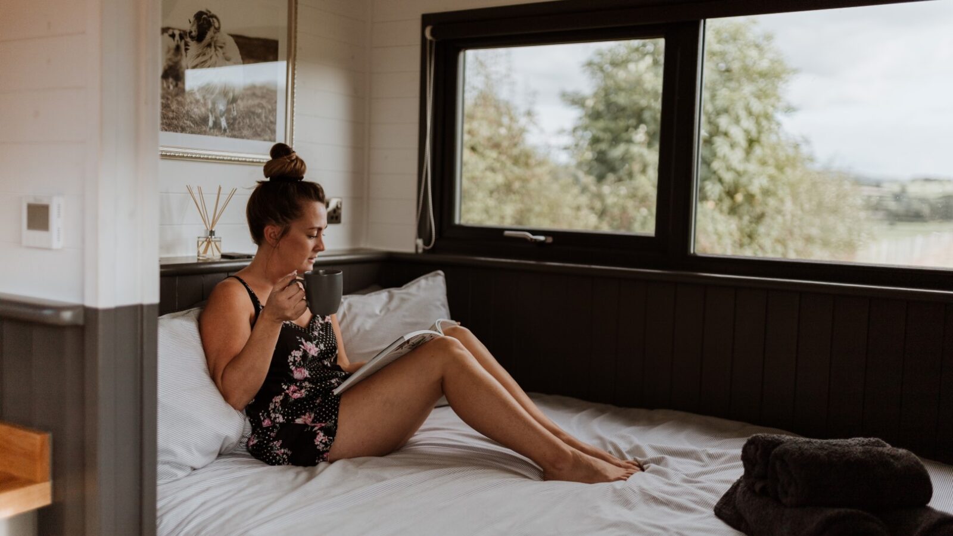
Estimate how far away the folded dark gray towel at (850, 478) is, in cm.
165.9
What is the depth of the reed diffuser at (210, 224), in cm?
274.8
